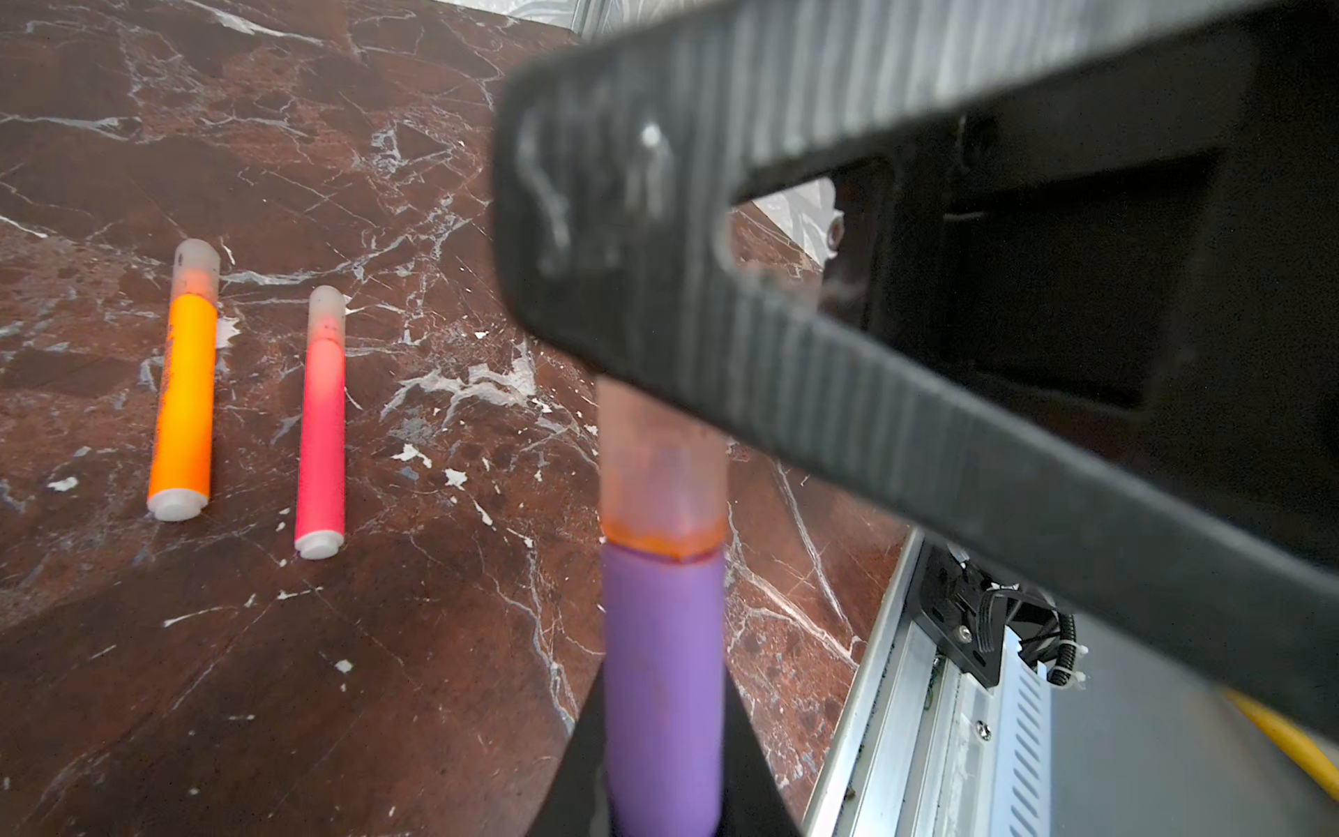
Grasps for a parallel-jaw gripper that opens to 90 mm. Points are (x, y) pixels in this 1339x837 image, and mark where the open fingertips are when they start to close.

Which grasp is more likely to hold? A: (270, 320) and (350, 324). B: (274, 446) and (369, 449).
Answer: B

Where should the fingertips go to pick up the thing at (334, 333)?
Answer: [[272, 414], [374, 413]]

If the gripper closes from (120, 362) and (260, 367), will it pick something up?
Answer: Yes

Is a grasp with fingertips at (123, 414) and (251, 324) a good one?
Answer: No

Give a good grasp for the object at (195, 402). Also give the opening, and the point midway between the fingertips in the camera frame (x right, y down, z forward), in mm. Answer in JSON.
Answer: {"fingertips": [[131, 373], [250, 371]], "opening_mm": 37, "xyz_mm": [-204, -17, 202]}

